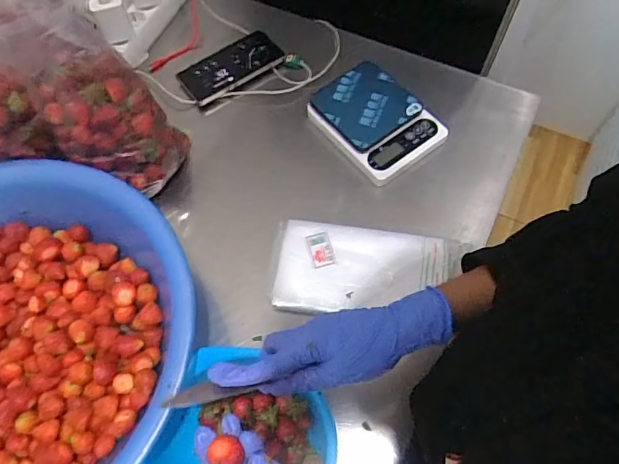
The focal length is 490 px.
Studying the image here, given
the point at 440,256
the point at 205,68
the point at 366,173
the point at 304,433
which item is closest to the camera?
the point at 304,433

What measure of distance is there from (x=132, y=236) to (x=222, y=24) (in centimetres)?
43.9

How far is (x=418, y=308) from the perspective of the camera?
15.52 inches

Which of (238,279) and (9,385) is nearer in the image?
(9,385)

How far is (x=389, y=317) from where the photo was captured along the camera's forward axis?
0.40m

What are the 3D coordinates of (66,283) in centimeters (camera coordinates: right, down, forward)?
(-28.9, 6.1, 58.1)

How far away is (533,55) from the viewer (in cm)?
82.5

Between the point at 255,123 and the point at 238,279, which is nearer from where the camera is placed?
the point at 238,279

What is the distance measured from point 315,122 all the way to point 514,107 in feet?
1.02

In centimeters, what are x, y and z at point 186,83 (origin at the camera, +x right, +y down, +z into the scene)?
(-19.5, -23.6, 77.3)

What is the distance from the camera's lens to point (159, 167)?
64.5 centimetres

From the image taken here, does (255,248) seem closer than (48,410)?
No

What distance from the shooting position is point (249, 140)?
74.7cm

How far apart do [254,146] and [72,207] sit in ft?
0.90

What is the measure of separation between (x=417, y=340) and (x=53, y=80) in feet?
1.59

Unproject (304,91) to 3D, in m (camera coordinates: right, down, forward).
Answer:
(-0.007, -0.221, 0.766)

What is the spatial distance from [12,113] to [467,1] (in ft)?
2.20

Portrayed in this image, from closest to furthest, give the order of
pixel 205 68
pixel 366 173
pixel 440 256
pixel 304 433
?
1. pixel 304 433
2. pixel 440 256
3. pixel 366 173
4. pixel 205 68

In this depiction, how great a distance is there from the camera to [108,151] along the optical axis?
0.59 m

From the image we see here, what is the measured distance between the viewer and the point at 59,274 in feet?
1.92

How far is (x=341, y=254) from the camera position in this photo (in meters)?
0.62

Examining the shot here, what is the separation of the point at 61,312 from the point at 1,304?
3.02 inches

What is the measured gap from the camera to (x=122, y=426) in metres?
0.52
